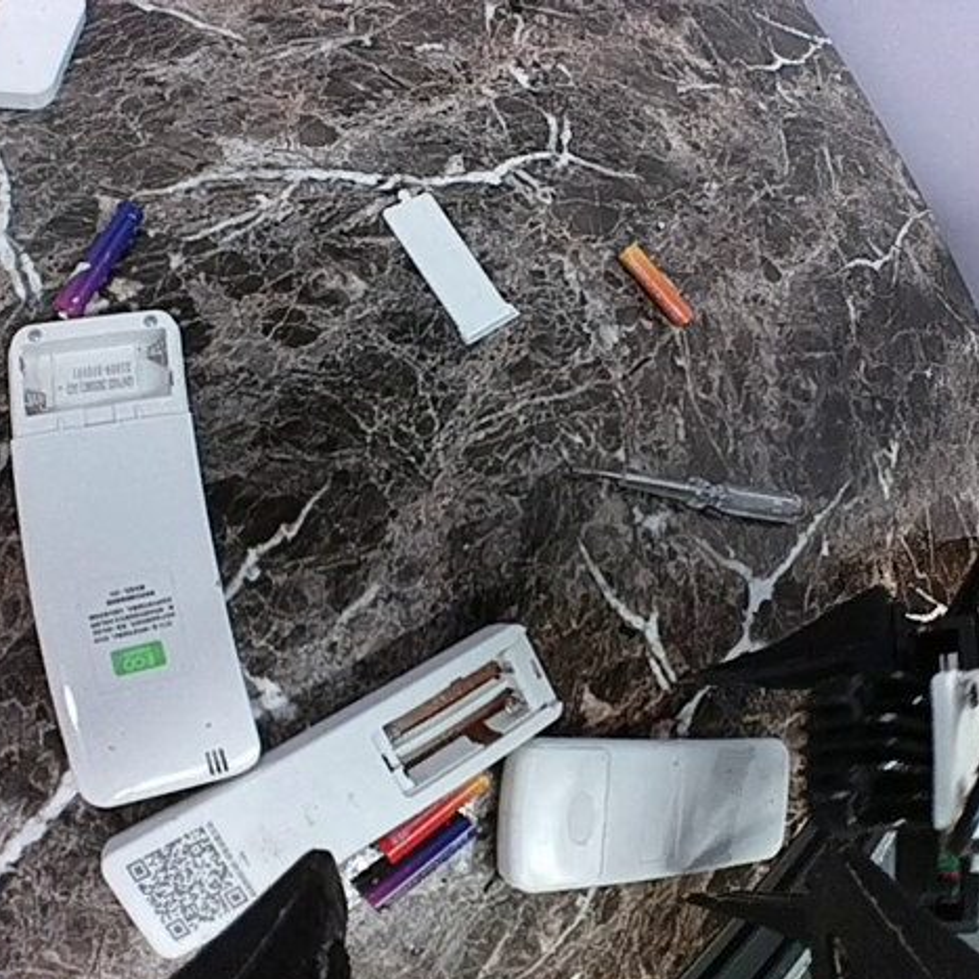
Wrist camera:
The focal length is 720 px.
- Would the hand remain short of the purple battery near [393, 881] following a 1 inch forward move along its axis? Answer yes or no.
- Yes
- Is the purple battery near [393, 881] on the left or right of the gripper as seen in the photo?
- Left, that's it.
